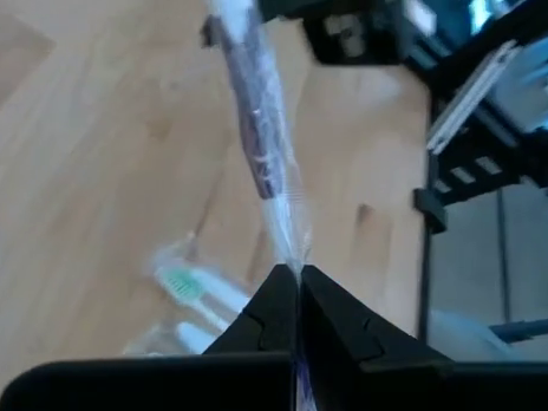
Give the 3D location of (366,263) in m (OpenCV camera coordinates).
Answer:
(0.085, 0.054, 0.353)

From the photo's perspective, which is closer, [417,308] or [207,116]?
[207,116]

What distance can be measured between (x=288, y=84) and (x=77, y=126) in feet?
0.670

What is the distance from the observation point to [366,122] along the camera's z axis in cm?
42.8

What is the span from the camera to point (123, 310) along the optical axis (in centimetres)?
22.2

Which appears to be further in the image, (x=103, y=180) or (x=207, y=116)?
(x=207, y=116)

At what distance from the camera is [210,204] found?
0.921ft

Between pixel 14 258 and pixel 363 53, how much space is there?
0.711 feet

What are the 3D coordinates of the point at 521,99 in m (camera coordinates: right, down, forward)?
(2.034, -0.869, 3.208)

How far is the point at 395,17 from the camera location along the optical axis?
17.8 centimetres

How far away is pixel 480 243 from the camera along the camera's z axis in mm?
2007

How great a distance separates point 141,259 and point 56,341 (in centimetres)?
6.5

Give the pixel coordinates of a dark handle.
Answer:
(256, 125)

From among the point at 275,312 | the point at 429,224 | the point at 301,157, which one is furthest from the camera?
the point at 429,224

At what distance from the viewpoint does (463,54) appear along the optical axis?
1.627ft

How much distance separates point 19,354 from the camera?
18.7 centimetres

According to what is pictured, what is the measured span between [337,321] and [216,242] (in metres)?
0.208

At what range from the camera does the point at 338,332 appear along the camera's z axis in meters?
0.068
